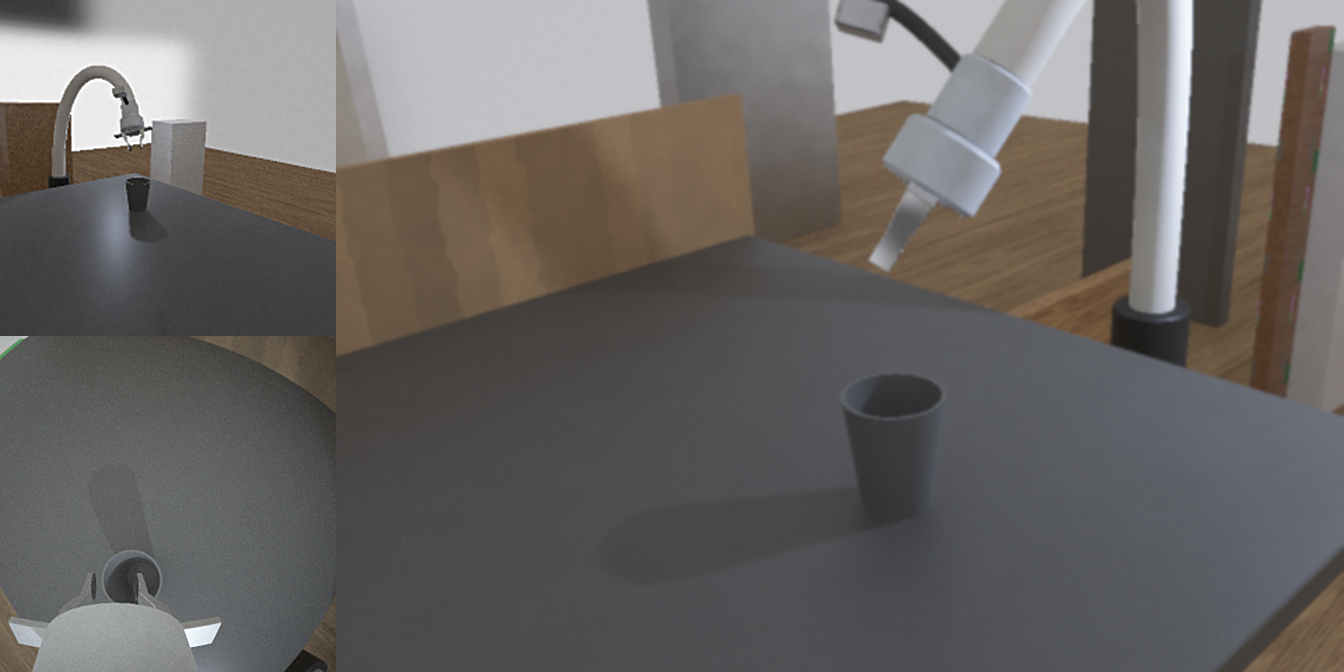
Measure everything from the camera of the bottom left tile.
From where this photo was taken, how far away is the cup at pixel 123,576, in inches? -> 13.1
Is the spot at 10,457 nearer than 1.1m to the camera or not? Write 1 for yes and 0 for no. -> 1
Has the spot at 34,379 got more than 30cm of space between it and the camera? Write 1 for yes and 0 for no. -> 1
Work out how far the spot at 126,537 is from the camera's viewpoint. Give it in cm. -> 37.8
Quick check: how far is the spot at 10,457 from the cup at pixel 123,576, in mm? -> 491
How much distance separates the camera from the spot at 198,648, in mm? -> 309
